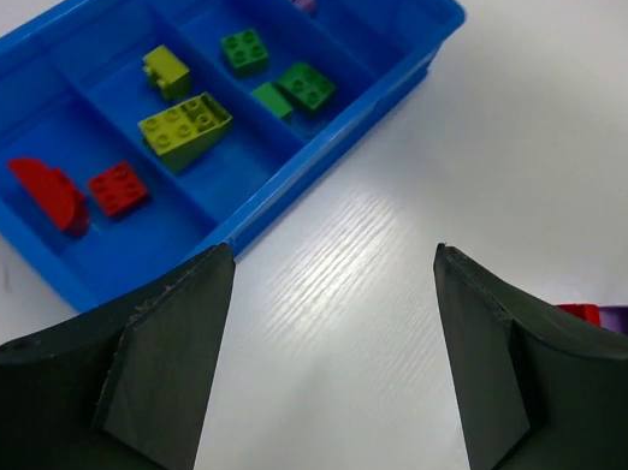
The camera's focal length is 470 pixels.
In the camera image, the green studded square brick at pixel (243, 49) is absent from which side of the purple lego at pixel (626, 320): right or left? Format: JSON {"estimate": "right"}
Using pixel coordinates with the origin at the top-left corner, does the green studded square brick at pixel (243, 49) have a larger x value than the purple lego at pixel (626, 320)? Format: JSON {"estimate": "no"}
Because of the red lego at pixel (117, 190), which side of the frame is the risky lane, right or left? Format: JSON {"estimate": "left"}
